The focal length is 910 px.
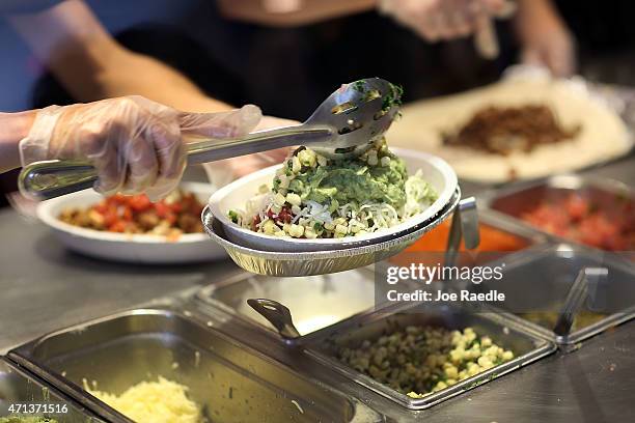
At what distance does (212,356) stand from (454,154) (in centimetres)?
145

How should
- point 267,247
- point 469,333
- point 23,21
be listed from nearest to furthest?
point 267,247
point 469,333
point 23,21

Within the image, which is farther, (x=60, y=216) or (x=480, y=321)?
(x=60, y=216)

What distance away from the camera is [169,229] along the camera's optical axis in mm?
2250

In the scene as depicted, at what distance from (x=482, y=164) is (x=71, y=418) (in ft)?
5.65

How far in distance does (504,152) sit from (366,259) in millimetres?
1540

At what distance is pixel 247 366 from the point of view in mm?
1813

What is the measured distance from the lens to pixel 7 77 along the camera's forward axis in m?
2.30

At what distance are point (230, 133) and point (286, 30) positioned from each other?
86.1 inches

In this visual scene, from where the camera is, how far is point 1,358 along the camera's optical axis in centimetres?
179

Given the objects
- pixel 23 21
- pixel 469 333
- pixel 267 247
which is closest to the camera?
pixel 267 247

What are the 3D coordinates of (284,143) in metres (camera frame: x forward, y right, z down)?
(1.58, -0.06, -0.12)

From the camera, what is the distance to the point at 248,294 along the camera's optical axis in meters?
2.05

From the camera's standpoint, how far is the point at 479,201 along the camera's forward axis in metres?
2.60

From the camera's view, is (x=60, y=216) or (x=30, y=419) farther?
(x=60, y=216)

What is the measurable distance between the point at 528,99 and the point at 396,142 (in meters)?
0.72

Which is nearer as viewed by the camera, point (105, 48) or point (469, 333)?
point (469, 333)

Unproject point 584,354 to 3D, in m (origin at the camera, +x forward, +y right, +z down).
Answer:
(1.77, 0.52, 0.28)

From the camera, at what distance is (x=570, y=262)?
2.09 m

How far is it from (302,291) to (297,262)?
0.50 meters

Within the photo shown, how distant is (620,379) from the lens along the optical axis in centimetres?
168

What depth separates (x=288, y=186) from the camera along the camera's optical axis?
1.65 meters

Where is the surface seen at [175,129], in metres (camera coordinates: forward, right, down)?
(1.53, -0.24, -0.14)
